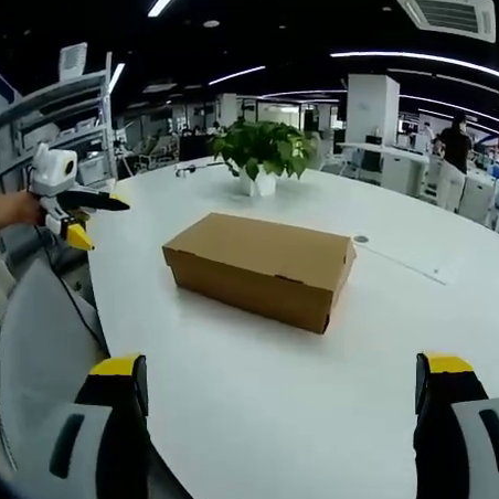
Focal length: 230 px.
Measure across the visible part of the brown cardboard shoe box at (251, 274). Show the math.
Real span ~ 16.4 cm
Opposite edges: (241, 309), (268, 222)
Apparent span = sqrt((268 - 241)**2 + (309 - 222)**2) = 91 px
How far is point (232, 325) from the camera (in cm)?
34.9
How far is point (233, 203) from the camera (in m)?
0.798
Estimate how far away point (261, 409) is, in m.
0.234
